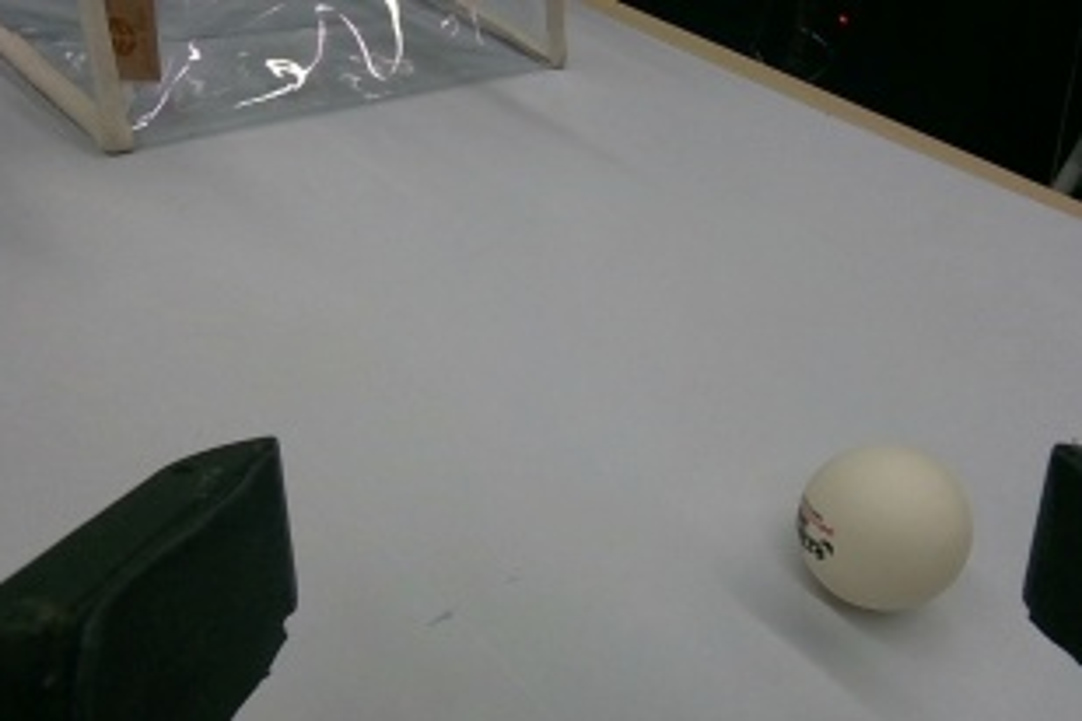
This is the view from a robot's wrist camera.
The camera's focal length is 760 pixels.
Q: Teleop here, how wide is the white ball so I can set the jaws, in cm?
A: 3.8 cm
